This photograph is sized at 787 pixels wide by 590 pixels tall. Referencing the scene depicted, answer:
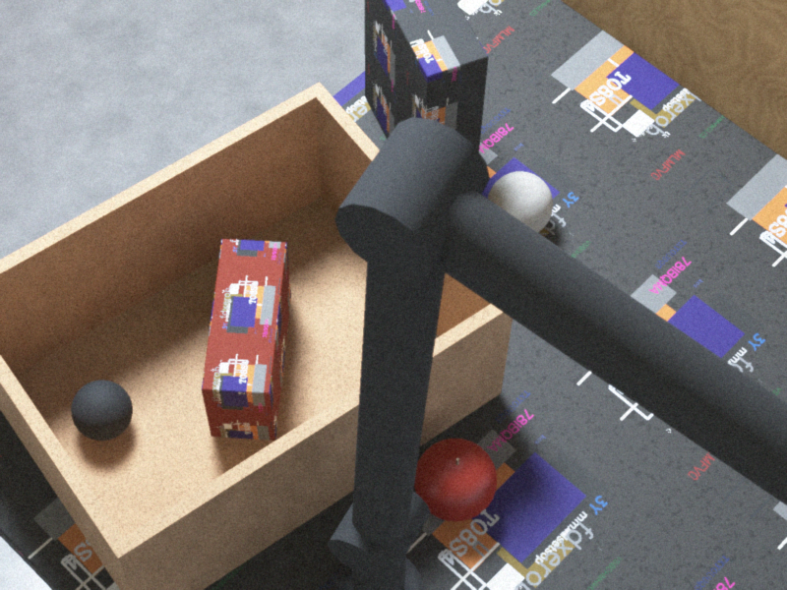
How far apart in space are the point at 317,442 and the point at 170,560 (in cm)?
15.8

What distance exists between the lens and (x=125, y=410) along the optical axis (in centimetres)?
143.6

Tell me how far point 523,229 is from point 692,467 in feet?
2.334

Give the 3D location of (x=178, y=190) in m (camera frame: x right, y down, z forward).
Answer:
(-0.199, -0.097, 1.439)

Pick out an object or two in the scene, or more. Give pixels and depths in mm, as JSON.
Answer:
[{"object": "box", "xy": [424, 65], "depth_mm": 1431}]

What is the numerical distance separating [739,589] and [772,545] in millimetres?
55

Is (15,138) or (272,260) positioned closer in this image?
(272,260)

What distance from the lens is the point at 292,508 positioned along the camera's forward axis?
138.5 centimetres

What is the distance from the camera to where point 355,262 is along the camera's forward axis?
1569 mm

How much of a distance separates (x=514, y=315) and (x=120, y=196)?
0.675 m

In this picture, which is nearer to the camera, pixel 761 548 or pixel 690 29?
pixel 761 548

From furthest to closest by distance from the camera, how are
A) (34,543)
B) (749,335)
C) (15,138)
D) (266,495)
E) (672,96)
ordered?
(15,138) > (672,96) > (749,335) > (34,543) > (266,495)

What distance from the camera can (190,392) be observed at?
4.896 ft

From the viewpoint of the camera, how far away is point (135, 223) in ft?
4.709

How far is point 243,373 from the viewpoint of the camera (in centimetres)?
139.2

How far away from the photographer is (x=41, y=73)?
2752 millimetres

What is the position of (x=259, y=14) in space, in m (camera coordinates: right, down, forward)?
(-0.244, -0.511, 2.827)

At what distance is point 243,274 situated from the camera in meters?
1.445
